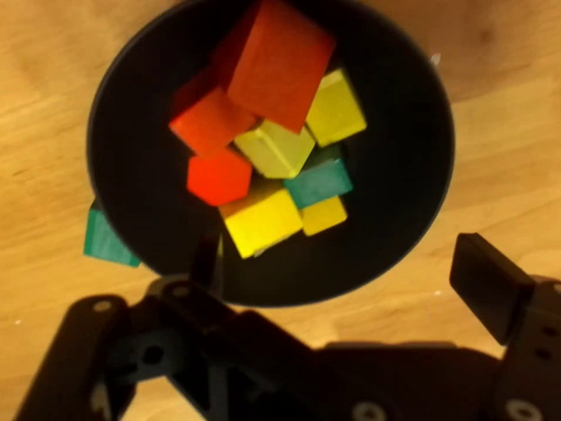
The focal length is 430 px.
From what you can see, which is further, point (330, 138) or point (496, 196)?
point (496, 196)

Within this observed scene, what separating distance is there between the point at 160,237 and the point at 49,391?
0.159 m

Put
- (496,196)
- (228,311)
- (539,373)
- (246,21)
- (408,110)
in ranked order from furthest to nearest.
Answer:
(496,196) → (408,110) → (246,21) → (228,311) → (539,373)

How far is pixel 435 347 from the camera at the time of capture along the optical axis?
3.84 inches

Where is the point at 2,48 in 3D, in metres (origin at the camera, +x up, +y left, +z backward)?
(0.089, 0.153, -0.231)

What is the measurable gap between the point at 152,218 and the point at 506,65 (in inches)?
8.38

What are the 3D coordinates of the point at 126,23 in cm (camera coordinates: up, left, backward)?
(9.9, 8.2, -22.5)

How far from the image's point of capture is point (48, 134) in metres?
0.261

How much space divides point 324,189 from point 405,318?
0.173m

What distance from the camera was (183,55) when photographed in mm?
215

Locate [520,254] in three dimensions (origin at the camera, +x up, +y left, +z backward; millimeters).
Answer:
(-32, -175, -321)

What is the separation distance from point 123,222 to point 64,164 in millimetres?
93

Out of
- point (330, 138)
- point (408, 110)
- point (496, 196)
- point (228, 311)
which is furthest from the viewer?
point (496, 196)

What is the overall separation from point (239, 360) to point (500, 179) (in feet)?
0.835

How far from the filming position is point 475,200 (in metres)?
0.293

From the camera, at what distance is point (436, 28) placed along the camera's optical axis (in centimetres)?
23.0

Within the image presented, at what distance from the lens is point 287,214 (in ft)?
0.820

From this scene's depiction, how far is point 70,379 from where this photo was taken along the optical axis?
81mm

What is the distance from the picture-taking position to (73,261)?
321 millimetres

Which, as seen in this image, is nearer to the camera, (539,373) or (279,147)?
(539,373)

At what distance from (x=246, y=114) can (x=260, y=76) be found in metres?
0.030

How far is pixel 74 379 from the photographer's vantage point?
3.18 inches

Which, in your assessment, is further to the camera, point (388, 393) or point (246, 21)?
point (246, 21)
